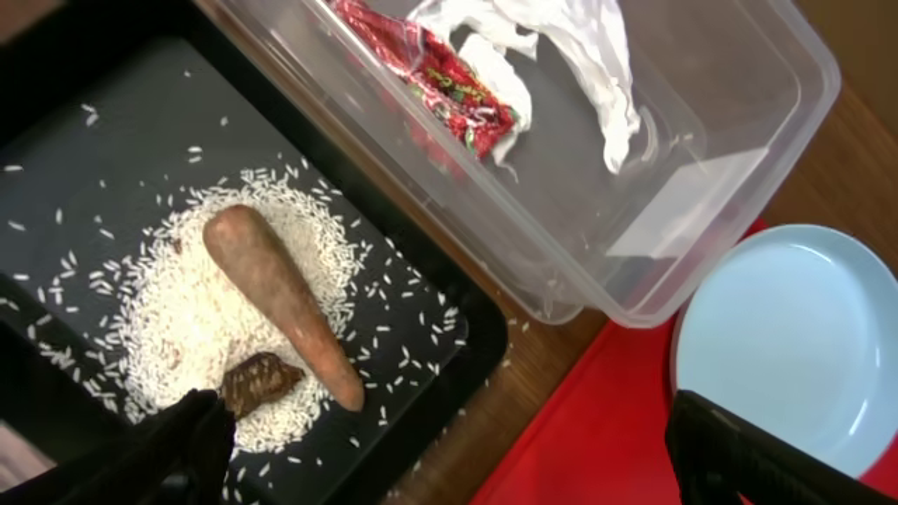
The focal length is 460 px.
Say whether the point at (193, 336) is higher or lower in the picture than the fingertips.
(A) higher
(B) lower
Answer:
(A)
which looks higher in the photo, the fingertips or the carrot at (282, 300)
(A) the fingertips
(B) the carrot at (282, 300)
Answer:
(B)
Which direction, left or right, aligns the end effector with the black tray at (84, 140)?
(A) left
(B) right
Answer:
(A)
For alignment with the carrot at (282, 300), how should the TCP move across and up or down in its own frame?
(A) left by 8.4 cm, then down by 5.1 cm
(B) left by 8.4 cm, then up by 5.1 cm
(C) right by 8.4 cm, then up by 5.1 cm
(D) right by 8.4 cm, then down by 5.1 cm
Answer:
(A)
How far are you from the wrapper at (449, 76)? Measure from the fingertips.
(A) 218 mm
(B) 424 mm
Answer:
(A)
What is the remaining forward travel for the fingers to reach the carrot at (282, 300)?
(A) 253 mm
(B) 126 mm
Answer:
(B)
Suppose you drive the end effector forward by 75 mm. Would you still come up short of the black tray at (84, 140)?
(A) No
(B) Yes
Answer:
(B)
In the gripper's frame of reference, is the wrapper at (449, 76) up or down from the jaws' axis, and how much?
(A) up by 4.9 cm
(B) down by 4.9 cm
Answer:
(A)
